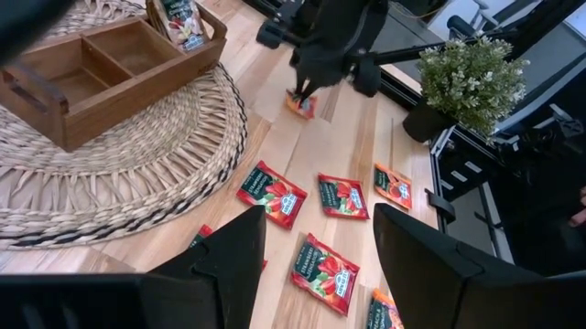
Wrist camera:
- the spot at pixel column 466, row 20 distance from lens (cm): 376.2
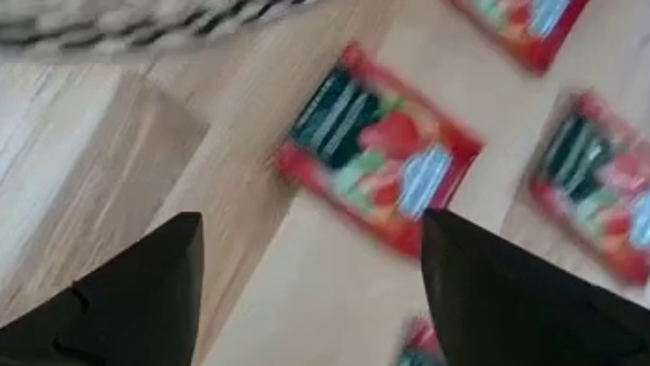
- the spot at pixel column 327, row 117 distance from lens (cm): 24.9
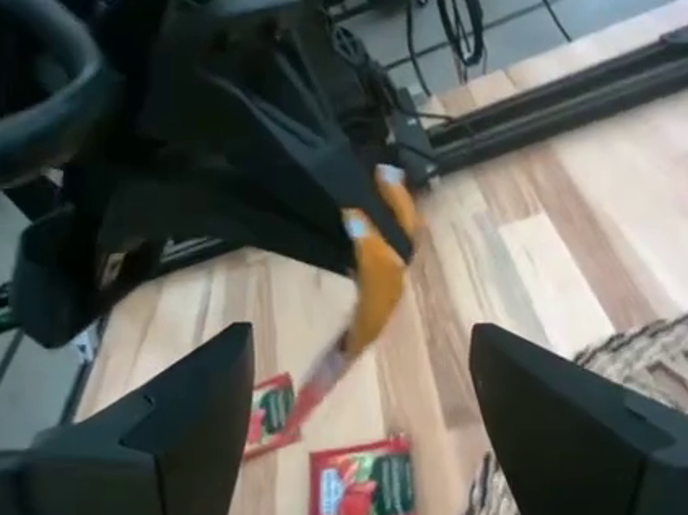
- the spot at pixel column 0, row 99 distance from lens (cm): 11.4
